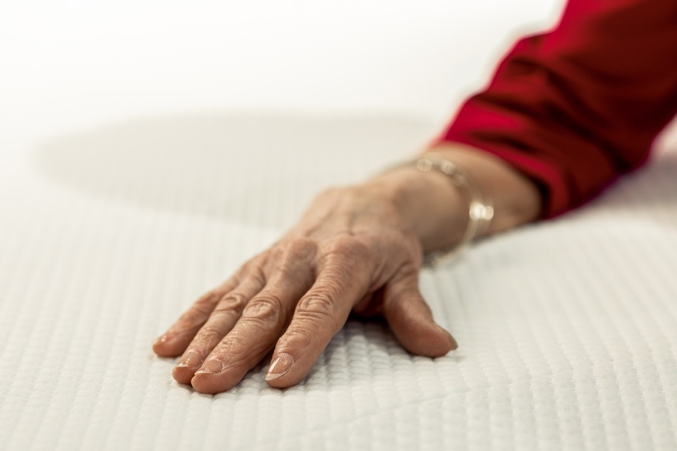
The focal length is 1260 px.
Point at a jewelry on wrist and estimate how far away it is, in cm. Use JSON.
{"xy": [472, 198], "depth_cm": 70.3}
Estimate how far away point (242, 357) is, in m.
0.542
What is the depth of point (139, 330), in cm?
58.7
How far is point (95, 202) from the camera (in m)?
0.731
